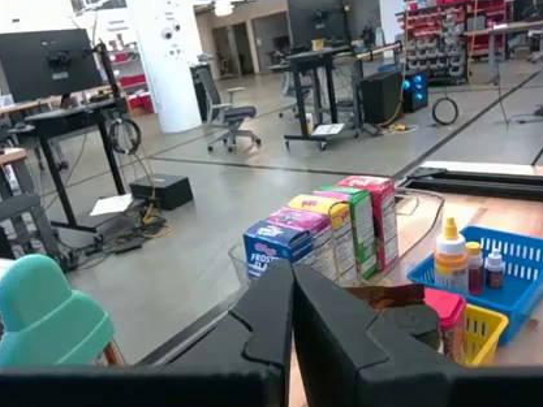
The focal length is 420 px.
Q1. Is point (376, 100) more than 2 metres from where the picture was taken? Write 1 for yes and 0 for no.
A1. 1

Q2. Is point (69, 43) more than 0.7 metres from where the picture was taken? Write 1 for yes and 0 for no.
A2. 1

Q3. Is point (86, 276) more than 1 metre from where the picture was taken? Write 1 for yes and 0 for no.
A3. 1

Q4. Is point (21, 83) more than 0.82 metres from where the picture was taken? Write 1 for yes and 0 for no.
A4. 1

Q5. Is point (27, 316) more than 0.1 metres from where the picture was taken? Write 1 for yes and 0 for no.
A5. 1

